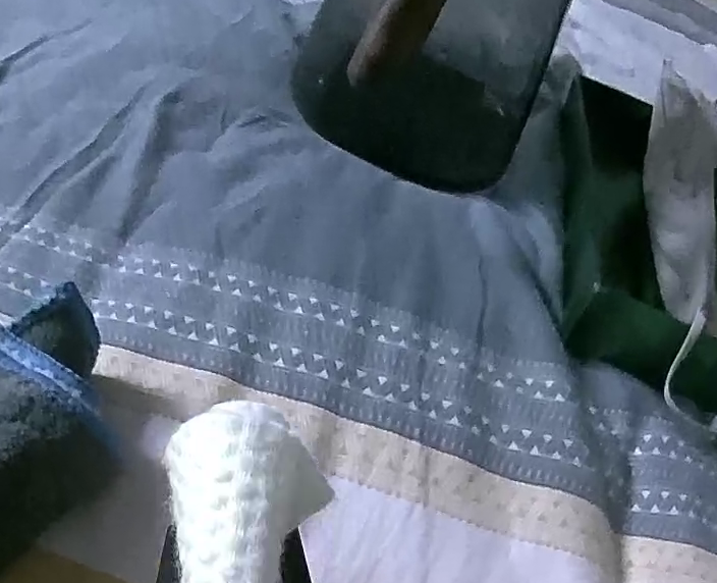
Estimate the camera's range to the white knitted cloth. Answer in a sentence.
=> The z-distance from the camera to the white knitted cloth is 96 mm.
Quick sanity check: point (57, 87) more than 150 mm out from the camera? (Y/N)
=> Y
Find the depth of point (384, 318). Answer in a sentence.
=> From the viewpoint of this photo, point (384, 318) is 262 mm away.
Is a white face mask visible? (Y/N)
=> Y
